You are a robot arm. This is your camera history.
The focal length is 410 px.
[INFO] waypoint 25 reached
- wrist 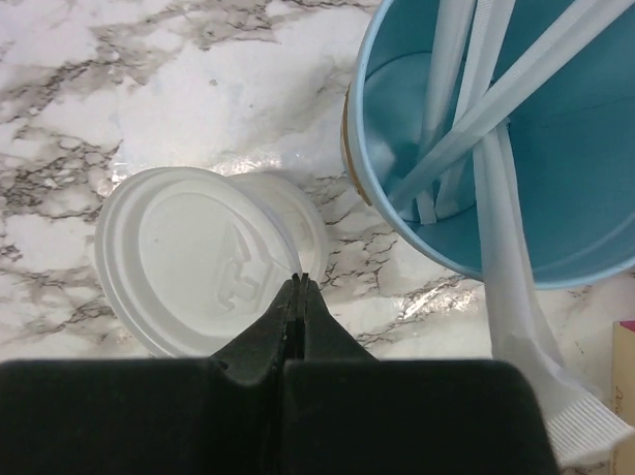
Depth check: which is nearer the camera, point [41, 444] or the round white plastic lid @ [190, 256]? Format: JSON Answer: {"estimate": "point [41, 444]"}
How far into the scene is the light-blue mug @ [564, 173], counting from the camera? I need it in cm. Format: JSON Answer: {"estimate_cm": 17}
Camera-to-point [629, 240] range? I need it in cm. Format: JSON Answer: {"estimate_cm": 12}
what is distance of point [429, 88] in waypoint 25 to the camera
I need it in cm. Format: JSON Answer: {"estimate_cm": 16}
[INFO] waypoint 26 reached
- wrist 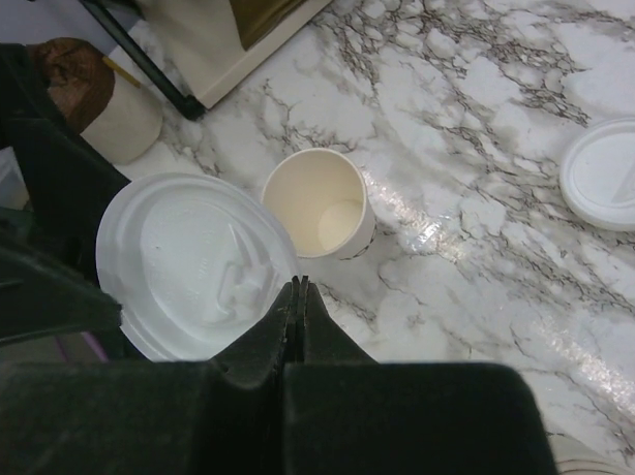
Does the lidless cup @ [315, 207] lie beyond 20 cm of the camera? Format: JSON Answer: {"estimate": true}
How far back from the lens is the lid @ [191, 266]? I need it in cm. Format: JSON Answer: {"estimate_cm": 17}
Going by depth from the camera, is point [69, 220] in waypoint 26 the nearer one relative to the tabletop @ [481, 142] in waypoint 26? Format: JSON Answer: {"estimate": true}
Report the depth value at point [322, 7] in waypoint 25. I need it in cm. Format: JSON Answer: {"estimate_cm": 25}
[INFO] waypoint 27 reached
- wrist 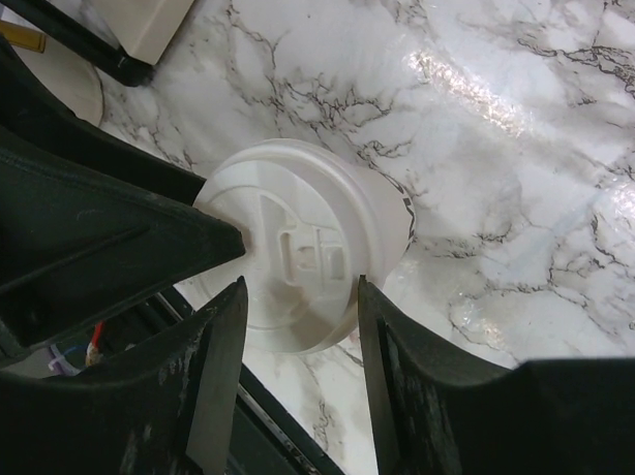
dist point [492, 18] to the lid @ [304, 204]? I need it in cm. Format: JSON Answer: {"estimate_cm": 17}
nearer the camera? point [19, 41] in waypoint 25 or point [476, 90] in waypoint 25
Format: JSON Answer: {"estimate": "point [476, 90] in waypoint 25"}
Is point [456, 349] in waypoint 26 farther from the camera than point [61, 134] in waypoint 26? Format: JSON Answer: {"estimate": true}
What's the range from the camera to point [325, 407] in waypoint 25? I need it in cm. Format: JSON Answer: {"estimate_cm": 3}
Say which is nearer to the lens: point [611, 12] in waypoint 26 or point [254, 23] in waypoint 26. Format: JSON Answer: {"estimate": "point [611, 12] in waypoint 26"}
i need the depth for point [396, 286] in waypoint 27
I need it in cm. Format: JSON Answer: {"estimate_cm": 27}
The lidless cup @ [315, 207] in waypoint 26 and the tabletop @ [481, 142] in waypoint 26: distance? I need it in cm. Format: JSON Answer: {"estimate_cm": 17}
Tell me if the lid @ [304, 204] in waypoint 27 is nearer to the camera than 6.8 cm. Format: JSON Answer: {"estimate": false}
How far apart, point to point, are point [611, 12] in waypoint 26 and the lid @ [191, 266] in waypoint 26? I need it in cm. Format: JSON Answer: {"estimate_cm": 44}
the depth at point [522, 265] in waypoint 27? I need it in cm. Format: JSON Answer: {"estimate_cm": 23}
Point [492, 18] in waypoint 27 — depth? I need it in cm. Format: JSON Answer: {"estimate_cm": 22}
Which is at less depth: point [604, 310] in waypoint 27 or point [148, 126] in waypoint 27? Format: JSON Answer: {"estimate": "point [604, 310] in waypoint 27"}
